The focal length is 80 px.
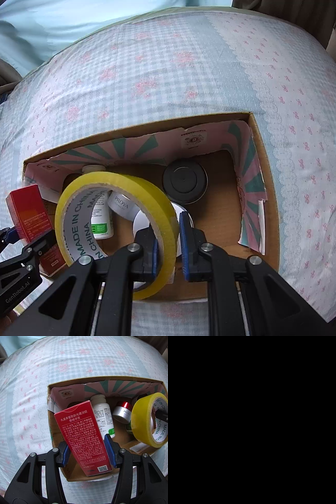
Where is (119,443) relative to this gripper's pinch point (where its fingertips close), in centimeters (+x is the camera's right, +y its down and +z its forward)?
(9.3, 4.3, 7.5)

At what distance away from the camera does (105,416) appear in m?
0.17

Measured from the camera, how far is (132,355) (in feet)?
0.78

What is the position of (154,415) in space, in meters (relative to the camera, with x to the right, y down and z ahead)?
(0.253, -0.010, 0.204)

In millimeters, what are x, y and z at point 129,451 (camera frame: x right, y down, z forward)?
(102, 73, 148)

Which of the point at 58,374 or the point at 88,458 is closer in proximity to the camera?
the point at 88,458

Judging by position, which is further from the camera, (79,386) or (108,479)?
(108,479)

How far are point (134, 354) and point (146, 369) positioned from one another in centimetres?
10.6

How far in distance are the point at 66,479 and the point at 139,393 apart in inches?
11.07

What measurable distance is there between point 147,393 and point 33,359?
515 millimetres

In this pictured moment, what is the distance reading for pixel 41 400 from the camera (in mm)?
218

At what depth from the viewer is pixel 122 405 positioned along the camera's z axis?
17.3cm

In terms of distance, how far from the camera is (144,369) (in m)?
0.23

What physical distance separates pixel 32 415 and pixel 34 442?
0.279 ft

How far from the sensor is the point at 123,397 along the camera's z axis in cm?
21.4

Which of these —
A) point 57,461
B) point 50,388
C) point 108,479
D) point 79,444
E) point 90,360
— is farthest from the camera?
point 90,360

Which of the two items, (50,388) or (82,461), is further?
(50,388)

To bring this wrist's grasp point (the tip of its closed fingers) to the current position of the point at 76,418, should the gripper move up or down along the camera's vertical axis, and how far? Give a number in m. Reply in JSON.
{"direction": "up", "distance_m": 0.028}

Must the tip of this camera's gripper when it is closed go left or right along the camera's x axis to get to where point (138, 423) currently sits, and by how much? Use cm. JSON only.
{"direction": "right", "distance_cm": 7.7}

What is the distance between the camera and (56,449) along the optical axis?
0.08m

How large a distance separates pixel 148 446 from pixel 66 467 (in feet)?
0.59

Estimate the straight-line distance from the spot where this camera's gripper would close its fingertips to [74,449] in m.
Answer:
0.04

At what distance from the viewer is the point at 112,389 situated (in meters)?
0.17

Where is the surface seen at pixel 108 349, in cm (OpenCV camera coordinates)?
(10.3, -31.4, 23.8)

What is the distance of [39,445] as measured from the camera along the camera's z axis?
20.5cm

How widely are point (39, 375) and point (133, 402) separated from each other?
33.6cm

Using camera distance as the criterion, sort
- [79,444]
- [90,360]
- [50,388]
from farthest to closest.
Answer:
[90,360] > [50,388] > [79,444]
